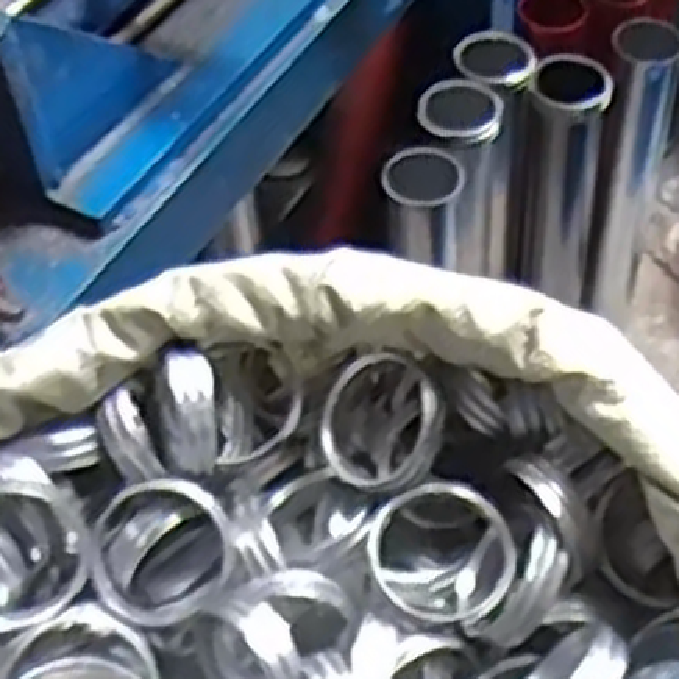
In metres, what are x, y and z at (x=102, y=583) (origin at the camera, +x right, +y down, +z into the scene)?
(-0.096, 0.099, 0.520)

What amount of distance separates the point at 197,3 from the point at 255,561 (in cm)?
33.3

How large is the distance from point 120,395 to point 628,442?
0.690 feet

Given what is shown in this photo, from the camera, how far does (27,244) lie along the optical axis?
60.7 centimetres

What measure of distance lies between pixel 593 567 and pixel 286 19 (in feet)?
1.213

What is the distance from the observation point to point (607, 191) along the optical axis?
3.280 feet

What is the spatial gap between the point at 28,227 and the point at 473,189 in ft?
1.255

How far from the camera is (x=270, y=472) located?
55.7 cm

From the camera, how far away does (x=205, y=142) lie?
25.60 inches

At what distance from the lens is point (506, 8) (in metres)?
0.955

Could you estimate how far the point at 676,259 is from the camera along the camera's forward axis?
1.222 m

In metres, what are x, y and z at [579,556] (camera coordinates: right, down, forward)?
(0.094, 0.085, 0.479)

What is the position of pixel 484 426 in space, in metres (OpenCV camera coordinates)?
(0.061, 0.036, 0.515)

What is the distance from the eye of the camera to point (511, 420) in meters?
0.509

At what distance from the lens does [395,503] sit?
508 mm

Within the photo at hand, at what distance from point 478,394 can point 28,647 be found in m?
0.201

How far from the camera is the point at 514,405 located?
0.506 m
